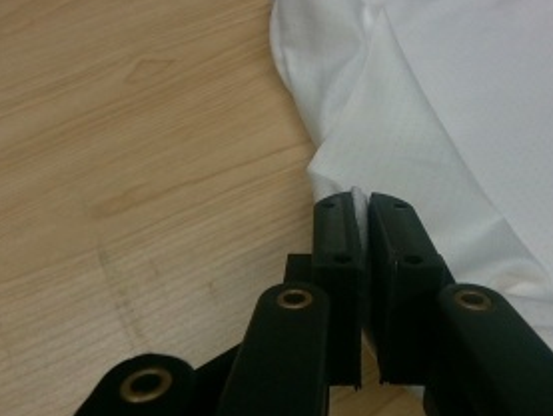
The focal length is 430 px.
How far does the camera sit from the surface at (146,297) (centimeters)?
around 13.9 cm
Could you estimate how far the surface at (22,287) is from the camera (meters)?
around 0.146 m
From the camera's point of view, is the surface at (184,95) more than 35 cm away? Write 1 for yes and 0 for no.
0
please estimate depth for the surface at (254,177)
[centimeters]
around 15.6 cm
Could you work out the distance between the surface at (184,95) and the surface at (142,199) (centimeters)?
around 4.9 cm
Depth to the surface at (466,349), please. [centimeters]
around 6.0 cm
